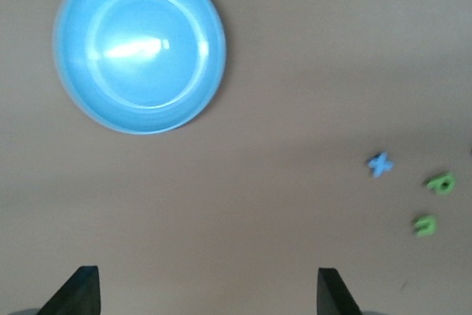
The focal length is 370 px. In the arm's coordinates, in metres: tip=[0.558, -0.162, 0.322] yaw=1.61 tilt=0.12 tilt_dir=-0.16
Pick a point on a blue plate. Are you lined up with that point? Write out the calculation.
Blue plate: pixel (140, 44)
Where the gripper would land: (229, 144)
Offset right in the picture ≈ -0.106 m
Offset up in the picture ≈ 0.129 m
Picture right, in the arm's axes = (cos(yaw), sin(yaw)) = (cos(1.61), sin(1.61)) = (-0.039, 0.999)
Picture up, in the arm's axes = (-sin(yaw), cos(yaw)) = (-0.999, -0.039)
Move = offset right × picture right + offset up × picture up = -0.106 × (-0.039, 0.999) + 0.129 × (-0.999, -0.039) = (-0.125, -0.111) m
New position = tip + move = (0.558, -0.162) + (-0.125, -0.111) = (0.433, -0.273) m
Distance to move = √((-0.125)² + (-0.111)²) = 0.167 m
Lined up (within 0.02 m)? 0.167 ≥ 0.02, so no
